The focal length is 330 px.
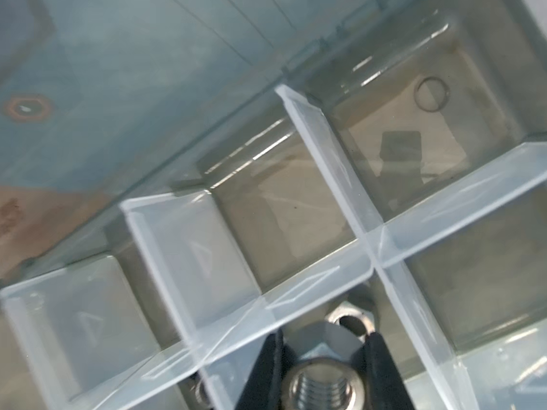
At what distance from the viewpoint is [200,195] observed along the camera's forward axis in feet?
0.567

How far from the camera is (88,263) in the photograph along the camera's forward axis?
0.197 m

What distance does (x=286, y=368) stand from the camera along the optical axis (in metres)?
0.087

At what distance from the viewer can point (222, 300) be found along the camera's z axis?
153 mm

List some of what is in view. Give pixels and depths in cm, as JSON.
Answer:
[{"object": "held nut", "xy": [321, 390], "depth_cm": 9.3}]

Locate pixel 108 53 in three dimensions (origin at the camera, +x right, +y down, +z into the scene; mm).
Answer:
(-93, -83, 196)

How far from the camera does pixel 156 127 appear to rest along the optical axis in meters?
0.192

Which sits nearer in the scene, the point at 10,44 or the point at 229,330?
the point at 229,330

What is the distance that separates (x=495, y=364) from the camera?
4.98 inches

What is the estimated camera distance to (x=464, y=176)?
135mm

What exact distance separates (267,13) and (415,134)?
9.3cm

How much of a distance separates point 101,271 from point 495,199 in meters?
0.197

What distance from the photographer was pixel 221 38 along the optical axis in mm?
169

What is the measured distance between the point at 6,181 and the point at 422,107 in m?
0.257

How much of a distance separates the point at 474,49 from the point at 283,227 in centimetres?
11.8

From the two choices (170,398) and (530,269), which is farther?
(170,398)

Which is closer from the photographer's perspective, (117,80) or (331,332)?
(331,332)

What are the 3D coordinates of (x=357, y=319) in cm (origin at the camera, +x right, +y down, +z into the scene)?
(4.1, 5.1, 15.7)
